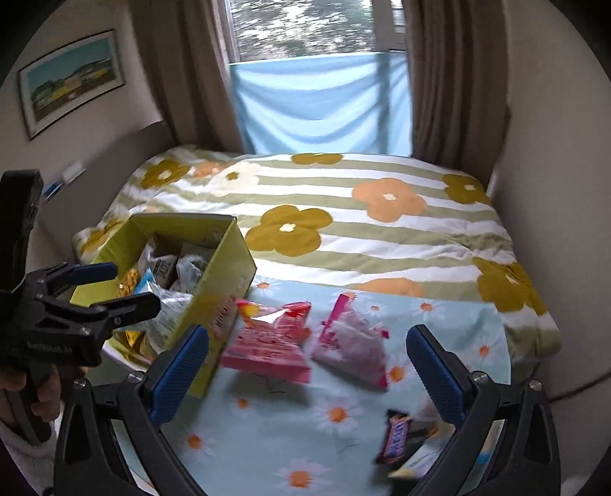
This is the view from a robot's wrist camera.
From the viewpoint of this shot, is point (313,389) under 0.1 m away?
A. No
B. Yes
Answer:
A.
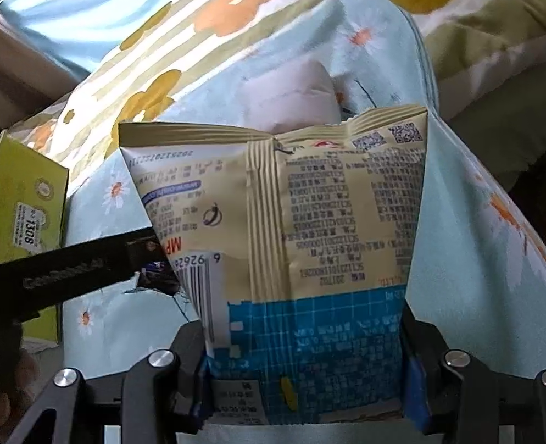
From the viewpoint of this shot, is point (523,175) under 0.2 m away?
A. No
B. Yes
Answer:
A.
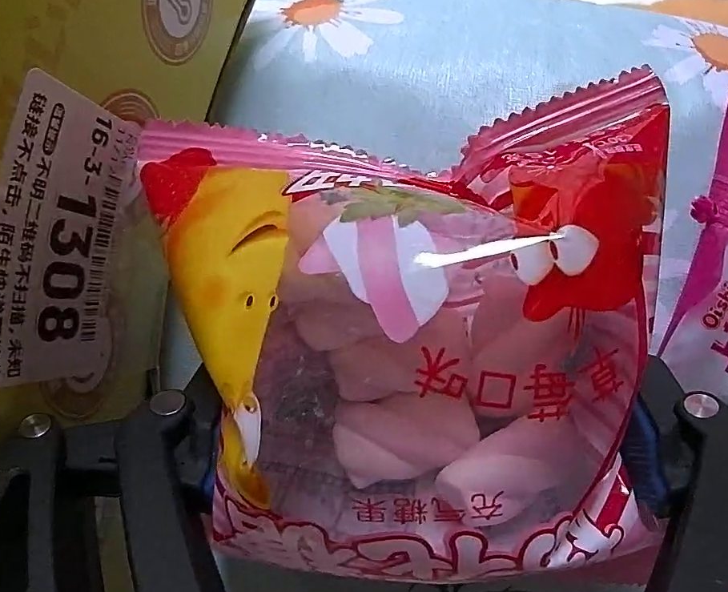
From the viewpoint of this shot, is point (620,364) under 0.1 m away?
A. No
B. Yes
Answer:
B.
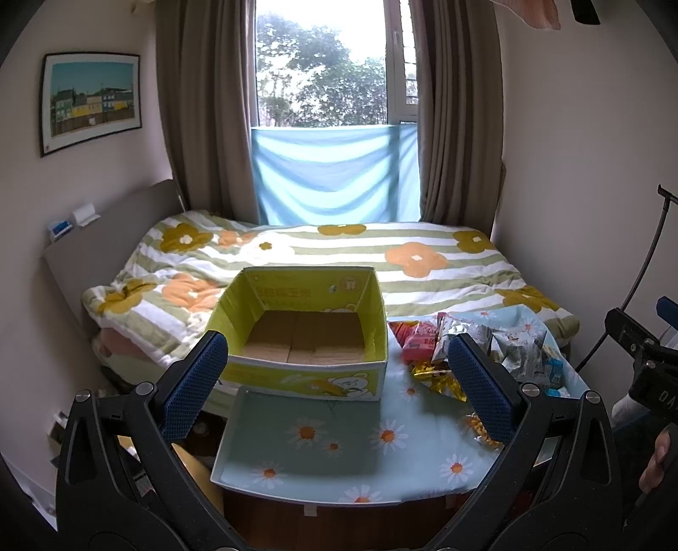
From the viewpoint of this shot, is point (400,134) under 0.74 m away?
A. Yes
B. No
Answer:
B.
